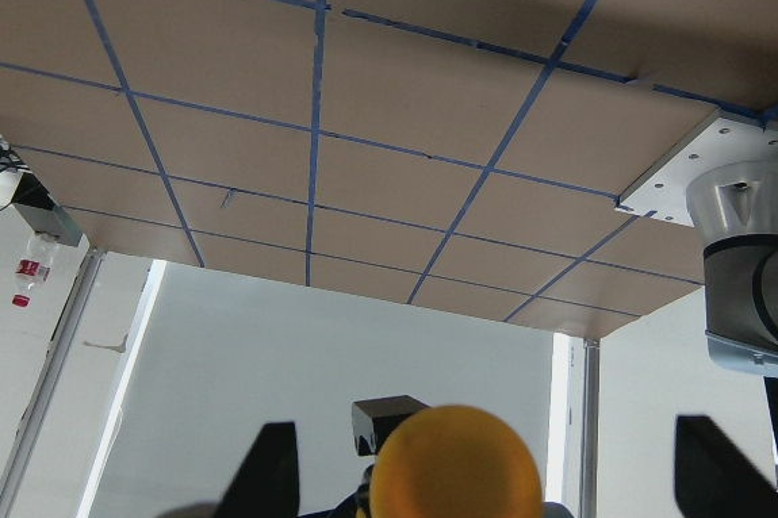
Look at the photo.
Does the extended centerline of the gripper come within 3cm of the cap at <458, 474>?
yes

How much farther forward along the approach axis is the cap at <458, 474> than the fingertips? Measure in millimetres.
10mm

